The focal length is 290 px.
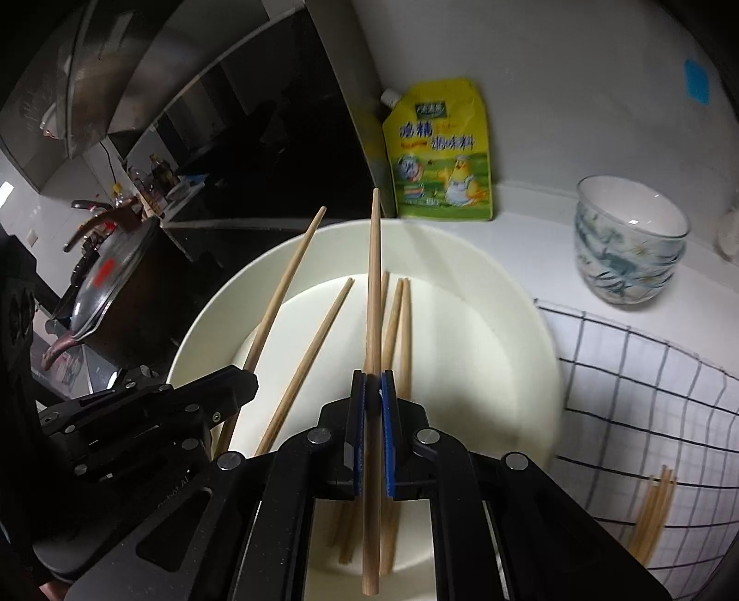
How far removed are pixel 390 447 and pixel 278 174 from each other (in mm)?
396

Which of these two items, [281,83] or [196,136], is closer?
[281,83]

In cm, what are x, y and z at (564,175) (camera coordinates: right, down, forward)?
(22.4, -16.1, 24.2)

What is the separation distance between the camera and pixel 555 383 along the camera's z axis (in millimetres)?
121

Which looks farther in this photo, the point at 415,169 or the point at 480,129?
the point at 415,169

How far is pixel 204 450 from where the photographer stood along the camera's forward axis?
0.269 ft

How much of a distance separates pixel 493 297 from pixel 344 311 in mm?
133

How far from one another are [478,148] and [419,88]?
0.10 m

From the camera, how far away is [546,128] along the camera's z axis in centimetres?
21.2

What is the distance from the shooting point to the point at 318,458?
0.07 m

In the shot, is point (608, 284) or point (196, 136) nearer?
point (608, 284)

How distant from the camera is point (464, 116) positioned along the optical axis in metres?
0.24

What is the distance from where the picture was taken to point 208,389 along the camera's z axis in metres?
0.12

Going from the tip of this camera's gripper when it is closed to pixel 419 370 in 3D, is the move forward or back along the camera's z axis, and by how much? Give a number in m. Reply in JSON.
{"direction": "forward", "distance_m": 0.080}

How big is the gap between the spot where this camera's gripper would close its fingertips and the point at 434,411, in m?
0.08

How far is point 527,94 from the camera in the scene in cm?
19.3

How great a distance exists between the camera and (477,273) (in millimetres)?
196

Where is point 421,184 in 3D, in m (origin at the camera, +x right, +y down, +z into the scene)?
(0.062, -0.160, 0.319)

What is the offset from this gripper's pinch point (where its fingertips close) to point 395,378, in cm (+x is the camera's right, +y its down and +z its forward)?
(1.7, 1.1, 7.9)

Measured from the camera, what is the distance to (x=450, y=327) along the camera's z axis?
0.729 feet

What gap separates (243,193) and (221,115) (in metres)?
0.16

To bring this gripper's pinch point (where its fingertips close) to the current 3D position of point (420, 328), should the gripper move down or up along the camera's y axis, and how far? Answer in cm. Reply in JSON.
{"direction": "up", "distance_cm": 2.6}

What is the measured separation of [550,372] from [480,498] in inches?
4.02

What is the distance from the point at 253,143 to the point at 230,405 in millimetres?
363

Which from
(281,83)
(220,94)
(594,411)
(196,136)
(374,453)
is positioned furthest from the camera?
(196,136)

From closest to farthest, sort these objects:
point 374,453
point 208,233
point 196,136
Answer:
1. point 374,453
2. point 196,136
3. point 208,233

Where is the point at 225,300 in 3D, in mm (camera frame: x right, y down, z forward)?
(-141, -15, 249)
